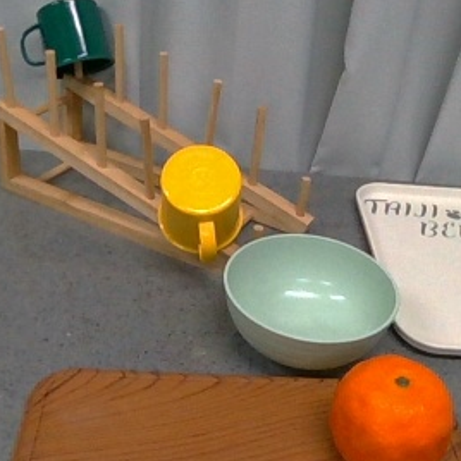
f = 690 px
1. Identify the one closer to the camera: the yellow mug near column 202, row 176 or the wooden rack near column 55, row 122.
The yellow mug.
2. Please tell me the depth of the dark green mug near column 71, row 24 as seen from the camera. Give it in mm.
702 millimetres.
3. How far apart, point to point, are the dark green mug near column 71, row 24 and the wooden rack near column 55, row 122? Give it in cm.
10.4 centimetres.
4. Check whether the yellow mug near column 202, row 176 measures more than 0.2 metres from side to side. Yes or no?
No.
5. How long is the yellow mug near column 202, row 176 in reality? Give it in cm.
9.4 centimetres.
